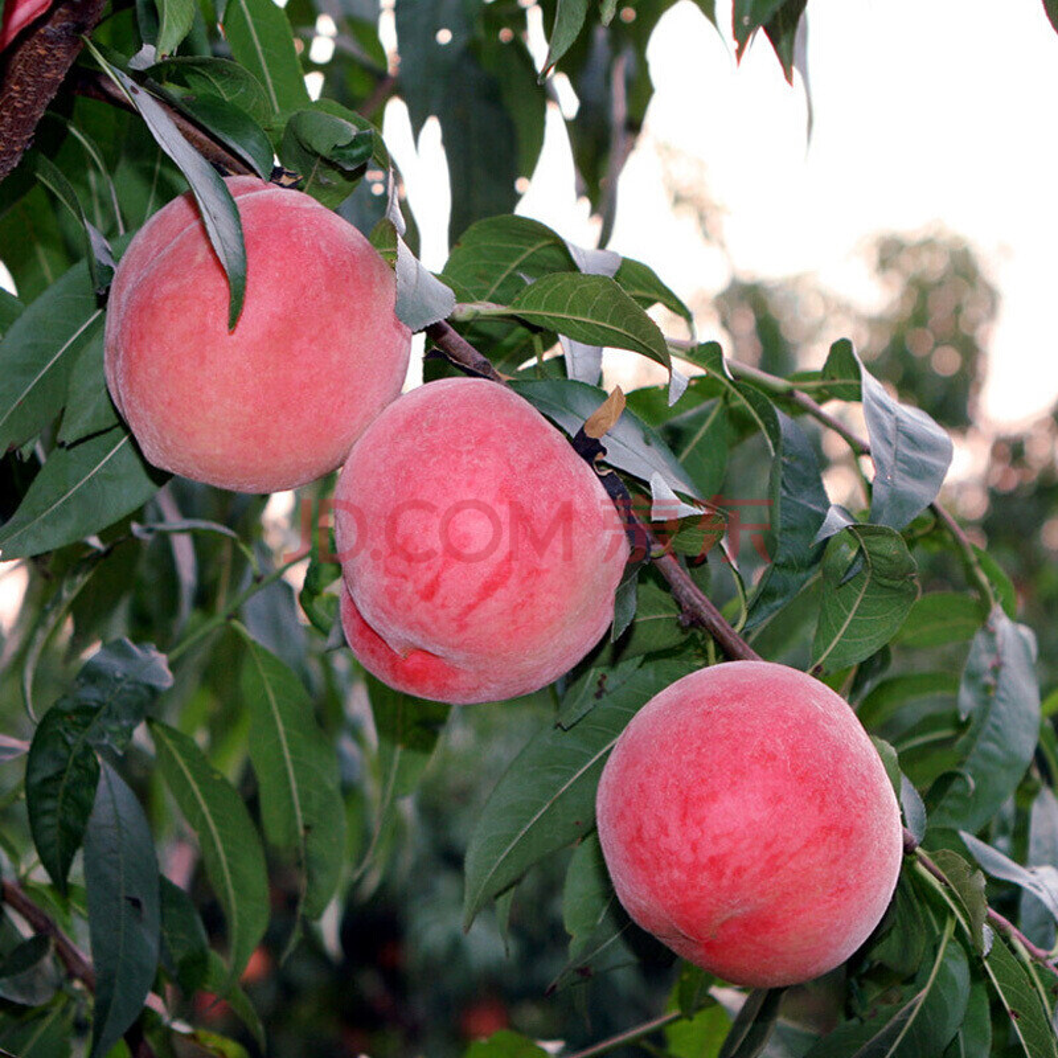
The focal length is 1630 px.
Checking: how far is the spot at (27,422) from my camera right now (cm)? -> About 40.6 cm from the camera.
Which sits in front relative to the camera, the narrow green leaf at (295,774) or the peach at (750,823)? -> Pretty sure it's the peach.
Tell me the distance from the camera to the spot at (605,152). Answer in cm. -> I'd say 63.4 cm.
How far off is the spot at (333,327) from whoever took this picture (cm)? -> Roughly 37.2 cm.
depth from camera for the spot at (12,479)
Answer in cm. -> Somewhere near 44.7 cm.
